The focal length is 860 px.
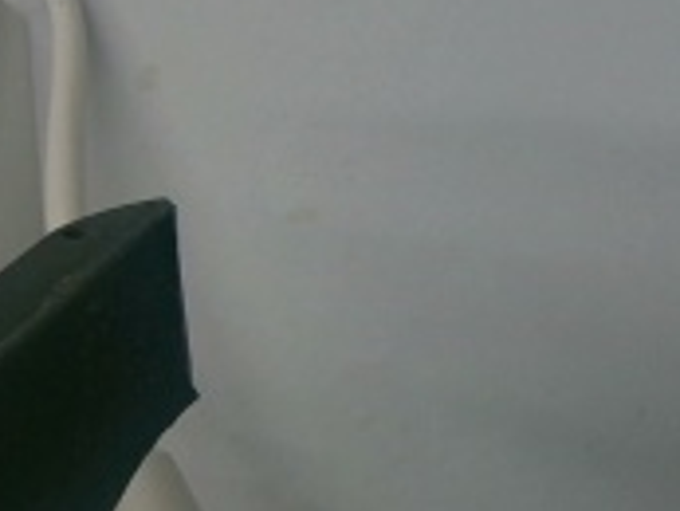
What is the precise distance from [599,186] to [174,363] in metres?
0.092

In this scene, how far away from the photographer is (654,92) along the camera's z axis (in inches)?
6.22

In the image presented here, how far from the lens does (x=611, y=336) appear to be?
0.466 feet

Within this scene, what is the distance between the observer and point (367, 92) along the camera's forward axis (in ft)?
0.597

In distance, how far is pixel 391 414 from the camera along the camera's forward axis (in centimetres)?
15.1

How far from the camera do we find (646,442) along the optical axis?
13.3cm

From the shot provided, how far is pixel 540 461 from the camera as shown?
0.454 ft

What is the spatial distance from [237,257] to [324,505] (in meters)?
0.052

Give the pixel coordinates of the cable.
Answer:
(60, 84)

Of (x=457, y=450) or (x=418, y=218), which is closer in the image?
(x=457, y=450)

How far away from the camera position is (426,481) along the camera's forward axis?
14.4cm

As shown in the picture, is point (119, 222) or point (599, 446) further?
point (599, 446)

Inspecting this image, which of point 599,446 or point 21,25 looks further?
point 21,25

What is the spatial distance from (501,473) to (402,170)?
6.2cm

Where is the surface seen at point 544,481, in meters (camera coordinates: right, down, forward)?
(0.033, 0.036, 0.137)

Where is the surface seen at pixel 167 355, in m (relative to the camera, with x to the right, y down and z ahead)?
(-0.017, 0.010, 0.092)

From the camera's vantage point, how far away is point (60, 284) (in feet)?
0.263

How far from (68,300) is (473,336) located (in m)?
0.087
